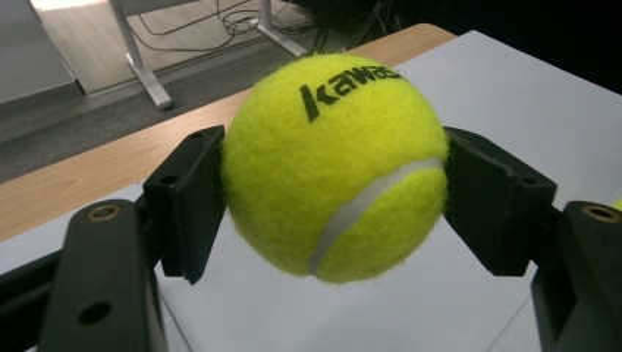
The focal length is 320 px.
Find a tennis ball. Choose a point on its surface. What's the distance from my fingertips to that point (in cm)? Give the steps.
Where the fingertips would meet: pixel (324, 162), depth ≈ 10.8 cm
Tennis ball: pixel (335, 143), depth ≈ 6.2 cm
Ahead = object depth − fingertip depth = 6.2 − 10.8 = -4.6 cm
Right of the fingertips ≈ 0.0 cm
Down from the fingertips ≈ -0.2 cm
Straight-line distance = √(ahead² + right² + down²) = √((-4.6)² + 0.0² + (-0.2)²) = 4.6 cm
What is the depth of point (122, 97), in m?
1.500
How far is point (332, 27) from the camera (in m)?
1.973
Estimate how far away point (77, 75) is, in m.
1.590
